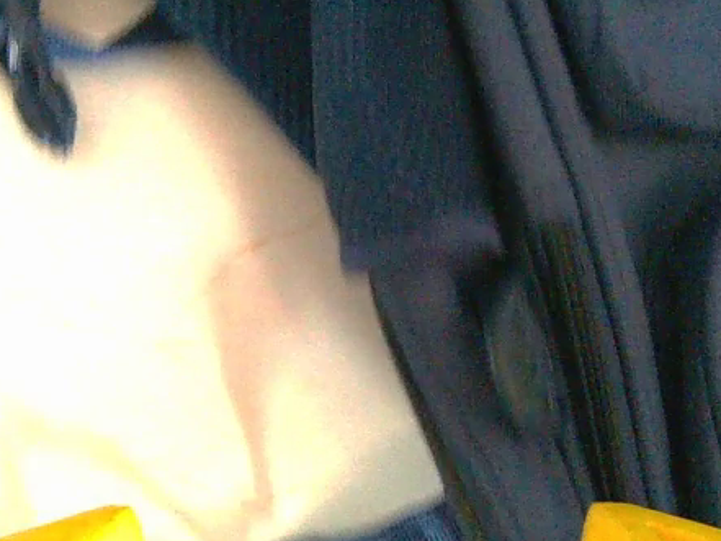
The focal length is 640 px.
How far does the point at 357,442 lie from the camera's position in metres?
0.191

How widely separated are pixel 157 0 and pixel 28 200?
6.4cm

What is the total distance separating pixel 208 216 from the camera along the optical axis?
182mm

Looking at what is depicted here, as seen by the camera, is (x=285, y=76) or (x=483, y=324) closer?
(x=483, y=324)

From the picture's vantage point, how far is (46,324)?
17.0 cm

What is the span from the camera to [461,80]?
0.144m

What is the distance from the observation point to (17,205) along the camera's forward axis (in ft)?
0.556

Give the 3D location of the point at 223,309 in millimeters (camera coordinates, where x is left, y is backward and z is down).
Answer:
(39, -182, 11)

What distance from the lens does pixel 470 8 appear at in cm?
14.2

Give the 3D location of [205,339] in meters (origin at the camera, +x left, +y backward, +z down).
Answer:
(0.044, -0.181, 0.020)

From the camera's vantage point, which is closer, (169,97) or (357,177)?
(357,177)

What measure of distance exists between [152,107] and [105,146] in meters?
0.017

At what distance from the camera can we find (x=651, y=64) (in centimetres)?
16.5

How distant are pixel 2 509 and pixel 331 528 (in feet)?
0.296

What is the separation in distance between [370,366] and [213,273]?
54mm

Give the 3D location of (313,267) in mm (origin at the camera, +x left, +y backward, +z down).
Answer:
(14, -189, -1)

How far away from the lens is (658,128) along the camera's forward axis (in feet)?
0.539

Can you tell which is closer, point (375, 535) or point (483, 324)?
point (483, 324)

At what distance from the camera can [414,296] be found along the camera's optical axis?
0.459ft

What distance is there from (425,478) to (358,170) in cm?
10.6

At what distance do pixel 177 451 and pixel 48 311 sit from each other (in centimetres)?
5.2
